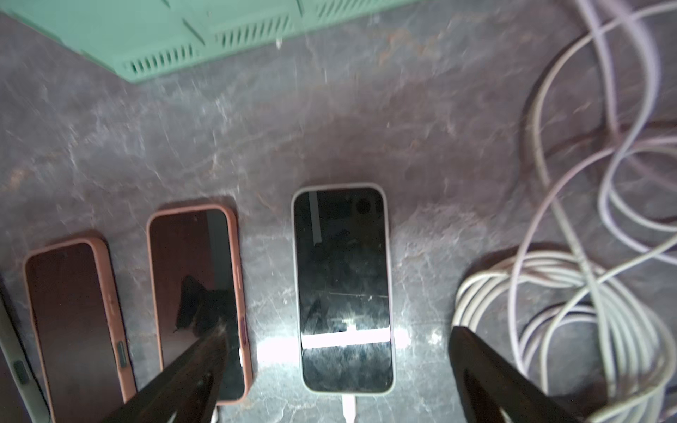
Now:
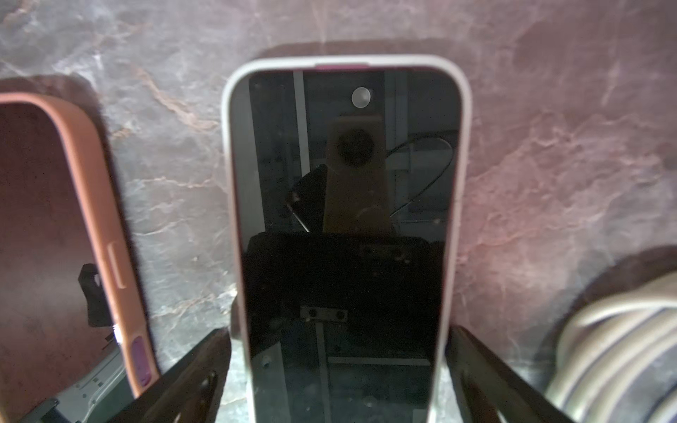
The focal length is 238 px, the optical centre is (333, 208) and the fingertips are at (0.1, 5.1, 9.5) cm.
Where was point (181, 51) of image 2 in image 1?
[272, 183]
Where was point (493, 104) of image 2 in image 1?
[400, 195]
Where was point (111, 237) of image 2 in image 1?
[237, 264]
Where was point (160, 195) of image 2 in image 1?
[258, 243]
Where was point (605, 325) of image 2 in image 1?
[470, 288]
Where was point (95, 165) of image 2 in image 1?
[234, 231]
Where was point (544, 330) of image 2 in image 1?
[447, 301]
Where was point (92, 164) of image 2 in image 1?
[234, 231]
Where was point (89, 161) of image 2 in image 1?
[233, 230]
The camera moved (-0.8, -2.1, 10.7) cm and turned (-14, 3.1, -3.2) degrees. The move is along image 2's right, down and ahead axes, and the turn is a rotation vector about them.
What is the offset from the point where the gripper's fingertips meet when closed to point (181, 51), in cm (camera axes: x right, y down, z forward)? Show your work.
Match in image 1: (272, 183)
Lens distortion: small
With the camera's turn undone = (272, 183) rotated by (14, -3.1, 3.2) degrees = (257, 116)
Disparity in x = 257 − 181 = 76 px
Pixels from centre = 257 − 333 = -76 px
Depth = (focal length × move right − pixels from centre × move ahead) / disparity = (238 × (-0.8) − (-76) × 10.7) / 76 = (-190.4 − (-813.2)) / 76 = 622.8 / 76 = 8.2 cm
Right of the camera ≈ -5.3 cm
Down from the camera ≈ -5.1 cm
From the fingertips = (right, down, depth) − fingertips = (-5.3, -5.1, 8.2) − (0.1, 5.1, 9.5) = (-5.4, -10.2, -1.3) cm
If I closed now, would that point be between the fingertips? no
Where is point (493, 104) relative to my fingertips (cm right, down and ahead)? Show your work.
Match in image 1: (400, 195)
Lens distortion: small
With the camera's turn undone = (400, 195) rotated by (14, -3.1, 3.2) degrees = (391, 139)
Disparity in x = 391 − 493 = -102 px
Pixels from centre = 391 − 333 = 58 px
Depth = (focal length × move right − pixels from centre × move ahead) / disparity = (238 × (-0.8) − 58 × 10.7) / (-102) = (-190.4 − 620.6) / (-102) = -811 / (-102) = 8.0 cm
Right of the camera ≈ 5.4 cm
Down from the camera ≈ -3.2 cm
From the fingertips = (right, down, depth) − fingertips = (5.4, -3.2, 8.0) − (0.1, 5.1, 9.5) = (5.3, -8.3, -1.5) cm
If I closed now, would that point be between the fingertips? no
